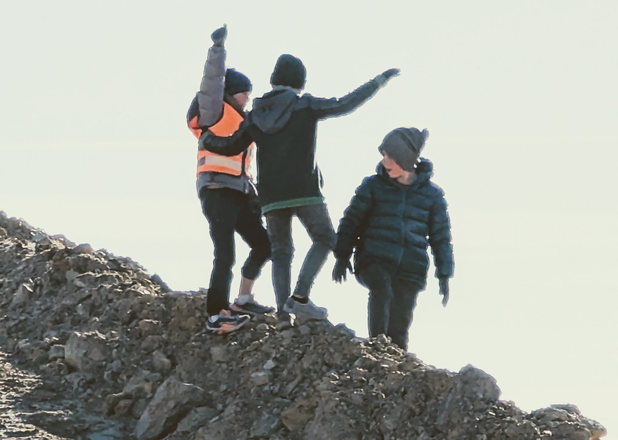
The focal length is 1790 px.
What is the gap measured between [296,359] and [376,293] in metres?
0.99

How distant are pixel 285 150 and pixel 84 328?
362cm

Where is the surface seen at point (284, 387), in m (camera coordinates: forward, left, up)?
(14.18, 0.19, -1.33)

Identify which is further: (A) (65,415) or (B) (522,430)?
(A) (65,415)

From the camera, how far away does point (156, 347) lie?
52.9 feet

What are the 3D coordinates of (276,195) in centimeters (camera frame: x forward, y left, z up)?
(1477, 27, 20)

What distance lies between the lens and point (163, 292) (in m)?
18.7

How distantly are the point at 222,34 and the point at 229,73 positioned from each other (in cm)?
67

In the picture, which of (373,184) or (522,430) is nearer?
(522,430)

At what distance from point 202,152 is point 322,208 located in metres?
1.34

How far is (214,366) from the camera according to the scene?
49.8 feet

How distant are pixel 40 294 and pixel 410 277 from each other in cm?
572

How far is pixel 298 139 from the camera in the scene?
14.8 metres

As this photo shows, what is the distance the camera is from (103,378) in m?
15.9

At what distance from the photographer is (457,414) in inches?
486

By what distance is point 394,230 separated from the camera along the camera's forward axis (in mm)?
15078

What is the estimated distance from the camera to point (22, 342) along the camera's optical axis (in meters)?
17.9

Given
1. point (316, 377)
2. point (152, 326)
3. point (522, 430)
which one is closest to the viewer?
point (522, 430)

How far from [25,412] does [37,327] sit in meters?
3.56

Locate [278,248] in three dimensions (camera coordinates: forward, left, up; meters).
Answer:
(15.12, 0.26, -0.24)

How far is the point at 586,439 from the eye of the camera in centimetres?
1170

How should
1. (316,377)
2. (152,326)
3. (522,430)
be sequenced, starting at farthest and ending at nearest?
(152,326), (316,377), (522,430)
